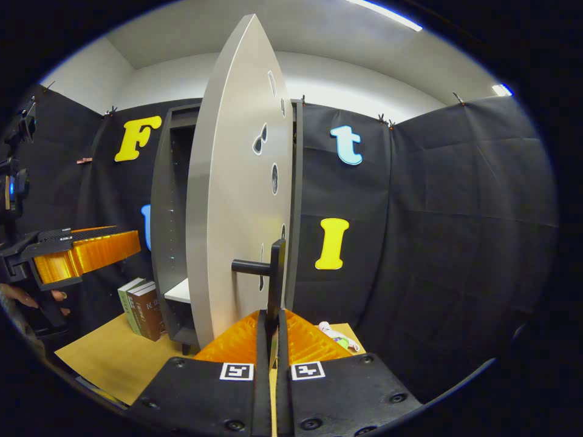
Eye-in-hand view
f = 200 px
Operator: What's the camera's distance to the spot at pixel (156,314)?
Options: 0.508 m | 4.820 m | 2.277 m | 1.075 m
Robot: 0.508 m
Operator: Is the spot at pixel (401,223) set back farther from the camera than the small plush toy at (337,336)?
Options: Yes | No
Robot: Yes
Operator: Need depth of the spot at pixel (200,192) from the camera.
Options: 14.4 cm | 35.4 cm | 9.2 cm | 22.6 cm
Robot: 9.2 cm
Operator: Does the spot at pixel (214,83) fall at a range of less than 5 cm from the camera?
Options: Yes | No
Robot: No
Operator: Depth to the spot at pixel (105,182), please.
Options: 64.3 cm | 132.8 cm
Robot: 64.3 cm
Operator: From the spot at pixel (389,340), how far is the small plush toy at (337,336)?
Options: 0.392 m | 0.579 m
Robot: 0.579 m
